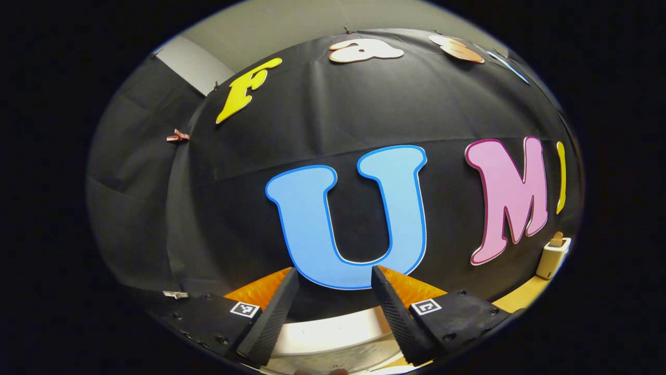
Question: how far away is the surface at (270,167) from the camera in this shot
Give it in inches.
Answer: In camera coordinates, the surface at (270,167) has a depth of 13.9 inches.

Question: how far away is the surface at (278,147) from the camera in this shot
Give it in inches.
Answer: In camera coordinates, the surface at (278,147) has a depth of 13.9 inches.

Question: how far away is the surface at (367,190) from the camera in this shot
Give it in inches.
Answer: In camera coordinates, the surface at (367,190) has a depth of 11.6 inches.

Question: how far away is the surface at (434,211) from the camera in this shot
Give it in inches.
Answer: In camera coordinates, the surface at (434,211) has a depth of 10.3 inches.

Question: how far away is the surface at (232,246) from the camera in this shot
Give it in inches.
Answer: In camera coordinates, the surface at (232,246) has a depth of 14.5 inches.

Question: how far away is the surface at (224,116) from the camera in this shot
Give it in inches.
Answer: In camera coordinates, the surface at (224,116) has a depth of 17.2 inches.

